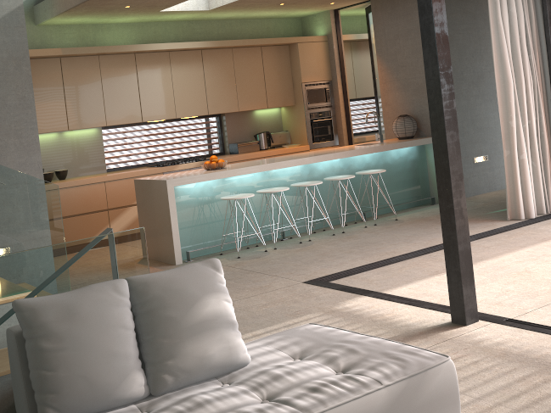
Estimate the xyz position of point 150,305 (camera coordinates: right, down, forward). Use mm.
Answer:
(-531, 418, 3229)

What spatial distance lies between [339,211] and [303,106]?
2.58 meters

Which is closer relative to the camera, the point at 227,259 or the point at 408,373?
the point at 408,373

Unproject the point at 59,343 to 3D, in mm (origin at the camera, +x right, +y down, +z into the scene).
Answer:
(-836, 526, 2950)

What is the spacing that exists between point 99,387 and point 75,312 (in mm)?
308

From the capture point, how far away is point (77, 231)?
9.40 m

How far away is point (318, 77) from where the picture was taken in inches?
454

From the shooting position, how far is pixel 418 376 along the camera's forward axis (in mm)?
3147

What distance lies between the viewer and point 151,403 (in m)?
3.13

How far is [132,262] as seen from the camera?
3.89 metres

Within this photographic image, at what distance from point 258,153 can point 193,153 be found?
3.31 feet

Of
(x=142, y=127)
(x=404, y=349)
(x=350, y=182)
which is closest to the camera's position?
(x=404, y=349)

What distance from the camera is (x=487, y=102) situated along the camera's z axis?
35.2ft

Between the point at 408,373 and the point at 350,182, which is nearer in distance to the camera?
the point at 408,373

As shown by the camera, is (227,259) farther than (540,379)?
Yes

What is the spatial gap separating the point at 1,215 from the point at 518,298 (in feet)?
12.5

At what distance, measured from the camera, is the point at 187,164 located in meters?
10.2

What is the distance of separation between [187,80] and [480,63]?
164 inches

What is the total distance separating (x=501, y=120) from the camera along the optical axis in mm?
8318

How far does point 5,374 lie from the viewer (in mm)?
3543

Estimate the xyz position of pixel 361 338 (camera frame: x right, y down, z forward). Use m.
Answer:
(0.40, 0.61, 3.62)

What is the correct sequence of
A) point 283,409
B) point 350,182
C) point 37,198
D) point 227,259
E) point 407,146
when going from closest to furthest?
point 283,409
point 37,198
point 227,259
point 350,182
point 407,146

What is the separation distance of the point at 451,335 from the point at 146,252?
6.68 ft
